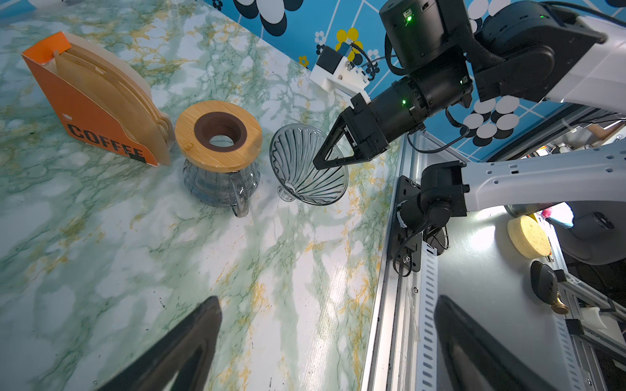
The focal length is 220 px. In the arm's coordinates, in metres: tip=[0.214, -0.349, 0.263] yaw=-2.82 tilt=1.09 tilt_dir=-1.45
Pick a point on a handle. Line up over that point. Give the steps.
Handle: pixel (235, 178)
Going straight down, the gripper lands at: (254, 327)
Error right in the picture ≈ -0.059 m
Error up in the picture ≈ 0.149 m
Picture right, in the arm's axes = (cos(yaw), sin(yaw)) = (cos(-2.82), sin(-2.82)) = (-0.949, -0.316)
Picture up, in the arm's axes = (-sin(yaw), cos(yaw)) = (0.316, -0.949)
Move = error right × picture right + error up × picture up = -0.059 × (-0.949, -0.316) + 0.149 × (0.316, -0.949) = (0.103, -0.123) m
New position = tip + move = (0.214, -0.349) + (0.103, -0.123) = (0.317, -0.472) m
Distance to move = √(0.103² + (-0.123)²) = 0.160 m
Lined up already (within 0.02 m)? 0.160 ≥ 0.02, so no
